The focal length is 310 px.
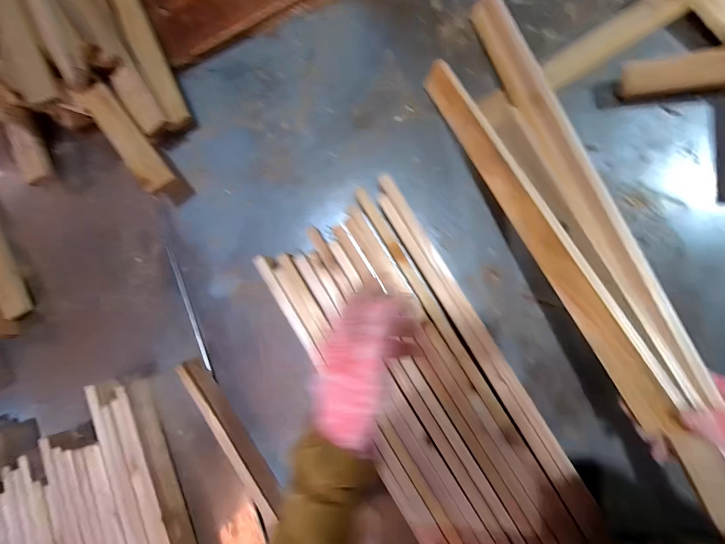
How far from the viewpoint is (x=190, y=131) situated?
1.583 ft

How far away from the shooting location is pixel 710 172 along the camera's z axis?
408 mm

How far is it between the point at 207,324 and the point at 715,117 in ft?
2.534

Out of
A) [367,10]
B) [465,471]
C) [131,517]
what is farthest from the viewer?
[367,10]

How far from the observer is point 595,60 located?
439 millimetres

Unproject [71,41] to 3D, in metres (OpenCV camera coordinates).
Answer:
(-0.409, -0.323, 0.434)

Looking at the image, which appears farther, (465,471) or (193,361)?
(193,361)

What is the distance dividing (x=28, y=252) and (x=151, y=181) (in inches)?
12.89

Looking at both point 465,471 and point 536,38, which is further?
point 536,38

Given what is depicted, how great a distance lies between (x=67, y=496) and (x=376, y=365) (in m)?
0.536

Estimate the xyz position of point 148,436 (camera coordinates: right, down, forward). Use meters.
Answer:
(-0.301, 0.231, 0.434)

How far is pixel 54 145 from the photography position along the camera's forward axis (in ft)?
1.688

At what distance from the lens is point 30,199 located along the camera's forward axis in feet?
1.848

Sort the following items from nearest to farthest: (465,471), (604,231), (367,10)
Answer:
(604,231), (465,471), (367,10)

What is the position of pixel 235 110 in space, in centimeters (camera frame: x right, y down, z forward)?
(-19.9, -25.4, 48.5)

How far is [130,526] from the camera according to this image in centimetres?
41.3

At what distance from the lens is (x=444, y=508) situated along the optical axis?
1.208ft

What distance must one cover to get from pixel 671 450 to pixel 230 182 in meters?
0.607

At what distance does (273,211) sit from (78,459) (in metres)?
0.453

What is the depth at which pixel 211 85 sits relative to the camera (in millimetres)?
488

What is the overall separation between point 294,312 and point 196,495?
326 millimetres

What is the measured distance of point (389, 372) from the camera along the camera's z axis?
38.7 centimetres

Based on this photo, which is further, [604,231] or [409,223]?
[409,223]
